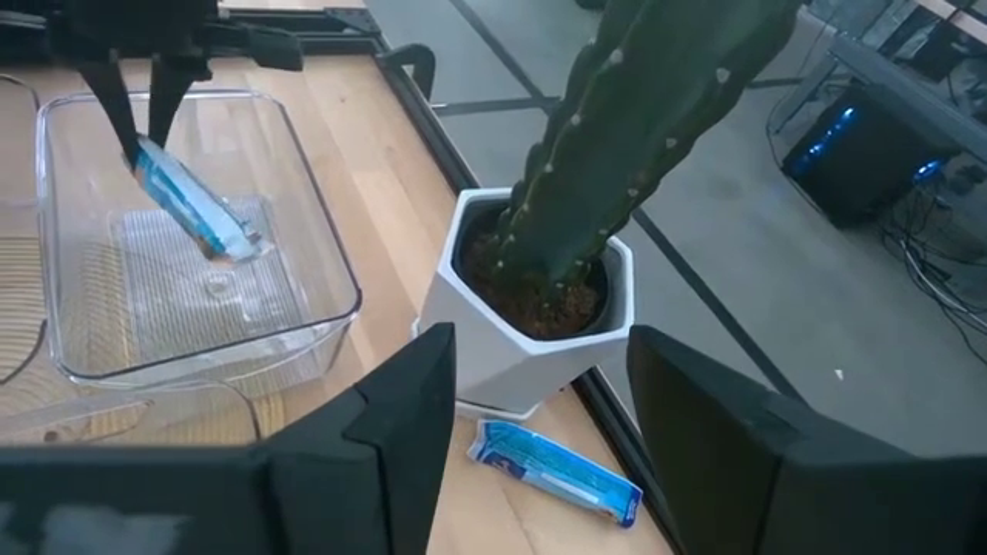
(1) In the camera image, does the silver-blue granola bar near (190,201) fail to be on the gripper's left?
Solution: no
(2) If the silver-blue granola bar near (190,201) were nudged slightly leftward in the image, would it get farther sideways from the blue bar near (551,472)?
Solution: yes
